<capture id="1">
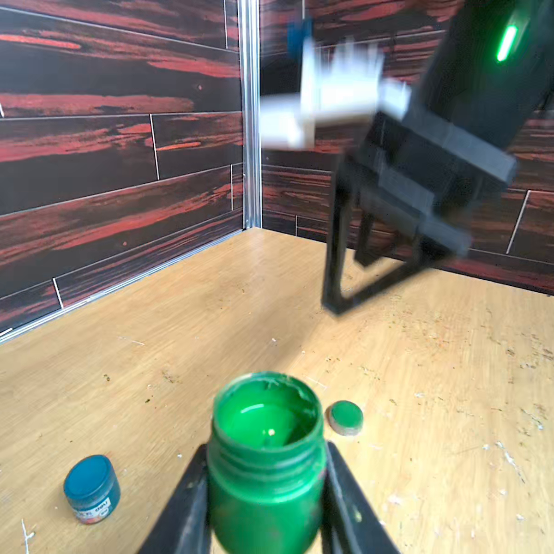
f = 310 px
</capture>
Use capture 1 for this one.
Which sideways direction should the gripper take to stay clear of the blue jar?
right
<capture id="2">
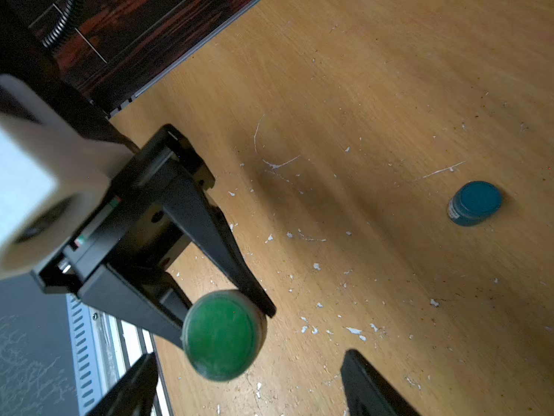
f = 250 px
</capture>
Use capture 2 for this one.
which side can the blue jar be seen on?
right
